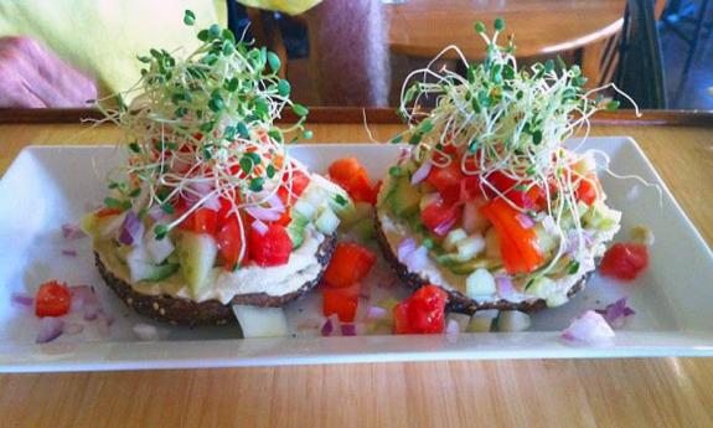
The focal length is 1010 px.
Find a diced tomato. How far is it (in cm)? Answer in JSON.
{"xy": [513, 238], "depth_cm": 40.0}
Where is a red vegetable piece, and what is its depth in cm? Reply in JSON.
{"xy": [349, 264], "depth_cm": 42.9}
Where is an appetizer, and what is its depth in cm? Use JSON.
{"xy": [212, 192], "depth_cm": 40.1}
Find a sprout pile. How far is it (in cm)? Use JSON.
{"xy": [203, 130], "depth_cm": 40.6}
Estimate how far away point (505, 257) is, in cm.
40.1
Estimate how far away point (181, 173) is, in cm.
41.3
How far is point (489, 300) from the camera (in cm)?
40.7
